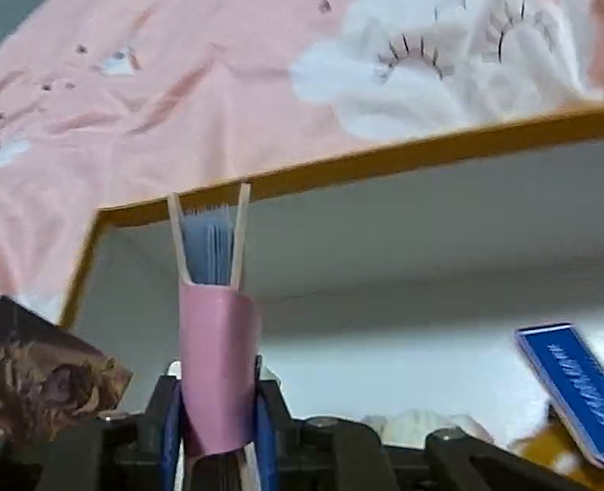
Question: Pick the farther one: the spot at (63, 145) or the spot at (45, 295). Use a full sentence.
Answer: From the camera's viewpoint, the farther of the spot at (63, 145) and the spot at (45, 295) is the spot at (63, 145).

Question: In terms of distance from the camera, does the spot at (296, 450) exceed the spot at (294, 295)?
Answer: no

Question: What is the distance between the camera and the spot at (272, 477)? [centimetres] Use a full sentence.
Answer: The scene depth at the spot at (272, 477) is 9.6 centimetres.

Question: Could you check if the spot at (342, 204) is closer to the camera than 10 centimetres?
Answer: no

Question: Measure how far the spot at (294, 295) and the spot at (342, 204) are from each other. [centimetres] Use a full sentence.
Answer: The spot at (342, 204) lies at a distance from the spot at (294, 295) of about 10.2 centimetres.

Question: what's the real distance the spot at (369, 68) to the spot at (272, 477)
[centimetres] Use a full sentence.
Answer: The Euclidean distance from the spot at (369, 68) to the spot at (272, 477) measures 35.4 centimetres.

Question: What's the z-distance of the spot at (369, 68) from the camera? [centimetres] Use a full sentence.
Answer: The estimated depth of the spot at (369, 68) from the camera is 40.4 centimetres.

